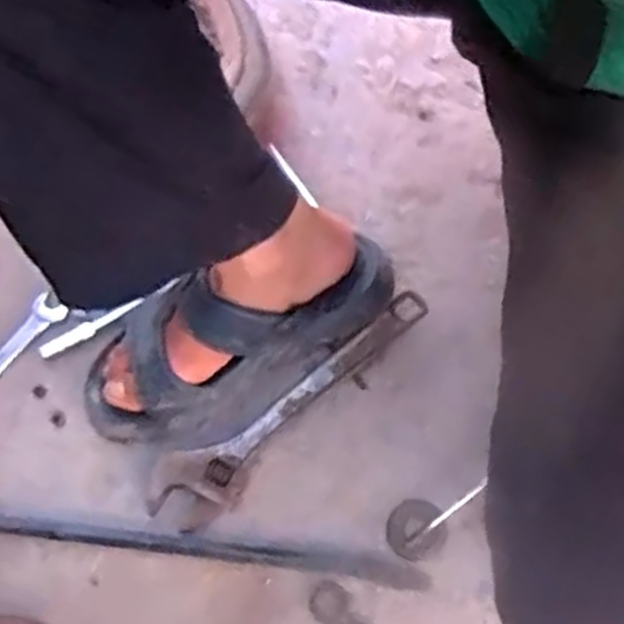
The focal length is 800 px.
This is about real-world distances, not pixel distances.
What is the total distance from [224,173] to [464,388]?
287mm

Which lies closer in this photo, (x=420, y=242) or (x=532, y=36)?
(x=532, y=36)

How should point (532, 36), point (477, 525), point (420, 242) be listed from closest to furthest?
1. point (532, 36)
2. point (477, 525)
3. point (420, 242)

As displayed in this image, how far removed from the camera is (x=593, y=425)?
47.5 centimetres

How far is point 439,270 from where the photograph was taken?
0.782 m

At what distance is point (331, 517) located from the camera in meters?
0.683

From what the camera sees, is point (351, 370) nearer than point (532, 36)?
No

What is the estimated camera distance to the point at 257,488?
69.7 centimetres

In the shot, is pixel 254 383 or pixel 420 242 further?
pixel 420 242

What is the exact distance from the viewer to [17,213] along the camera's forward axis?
56.3 cm

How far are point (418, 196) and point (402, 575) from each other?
377 millimetres

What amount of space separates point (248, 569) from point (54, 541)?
0.535 ft

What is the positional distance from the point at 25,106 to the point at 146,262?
12.9 centimetres

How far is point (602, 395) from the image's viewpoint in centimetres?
47.5

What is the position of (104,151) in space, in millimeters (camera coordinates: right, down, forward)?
(-123, -97, 541)

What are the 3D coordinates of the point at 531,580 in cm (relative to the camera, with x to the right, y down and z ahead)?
(13.5, 16.6, 46.7)

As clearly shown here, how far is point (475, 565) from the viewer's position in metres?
0.650

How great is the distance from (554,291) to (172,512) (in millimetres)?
379

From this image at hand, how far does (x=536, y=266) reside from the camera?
50.1cm

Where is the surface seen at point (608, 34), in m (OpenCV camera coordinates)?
(0.153, -0.142, 0.403)

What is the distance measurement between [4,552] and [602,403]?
0.506m

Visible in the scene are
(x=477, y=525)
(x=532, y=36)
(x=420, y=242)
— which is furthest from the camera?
(x=420, y=242)

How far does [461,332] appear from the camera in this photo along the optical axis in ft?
2.436
